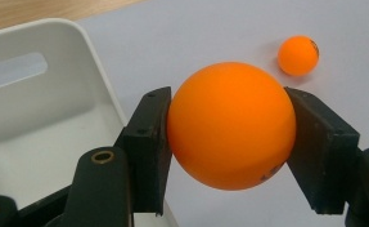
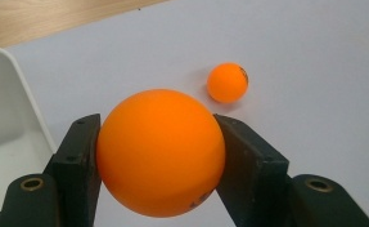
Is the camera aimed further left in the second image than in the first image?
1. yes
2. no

2

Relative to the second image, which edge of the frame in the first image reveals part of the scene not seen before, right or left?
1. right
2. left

2

